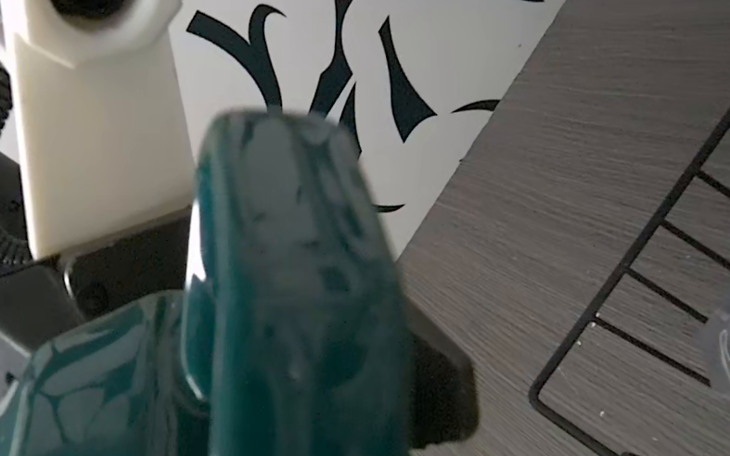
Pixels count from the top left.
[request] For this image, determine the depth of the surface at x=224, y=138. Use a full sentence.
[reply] The z-distance from the camera to the surface at x=224, y=138 is 3.1in.
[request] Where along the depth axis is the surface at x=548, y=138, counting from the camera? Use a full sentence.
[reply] Relative to the camera, the surface at x=548, y=138 sits at a depth of 23.4in.
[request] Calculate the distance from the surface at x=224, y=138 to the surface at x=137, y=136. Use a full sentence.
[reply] As the crow flies, the surface at x=224, y=138 to the surface at x=137, y=136 is 3.1in.
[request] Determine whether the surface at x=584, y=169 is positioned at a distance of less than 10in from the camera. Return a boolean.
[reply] False
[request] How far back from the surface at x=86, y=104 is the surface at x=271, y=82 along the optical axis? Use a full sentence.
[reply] The distance from the camera to the surface at x=271, y=82 exceeds that to the surface at x=86, y=104 by 19.3in.
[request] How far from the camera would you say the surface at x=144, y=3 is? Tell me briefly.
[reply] Measured from the camera, the surface at x=144, y=3 is 5.4in away.
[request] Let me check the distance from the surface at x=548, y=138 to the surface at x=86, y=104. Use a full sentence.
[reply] The surface at x=548, y=138 and the surface at x=86, y=104 sit about 19.7in from each other.
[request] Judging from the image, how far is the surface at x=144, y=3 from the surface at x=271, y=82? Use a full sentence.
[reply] The real-world distance between the surface at x=144, y=3 and the surface at x=271, y=82 is approximately 19.7in.
